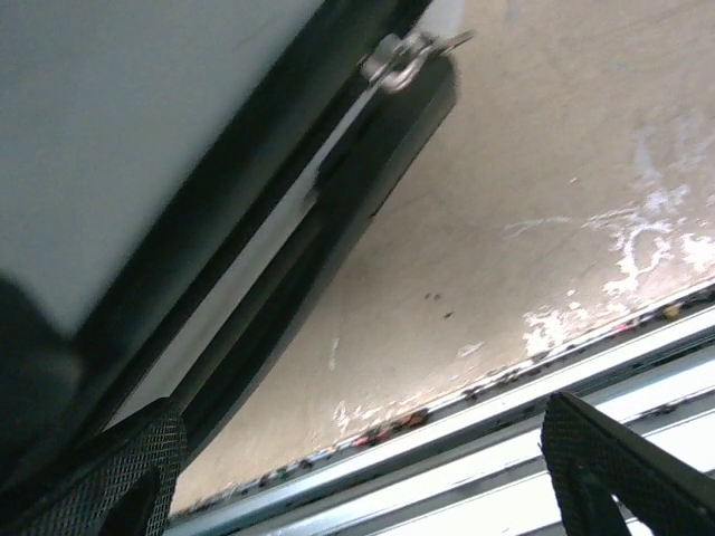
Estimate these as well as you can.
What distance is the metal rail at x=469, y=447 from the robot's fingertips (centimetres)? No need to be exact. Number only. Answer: 11
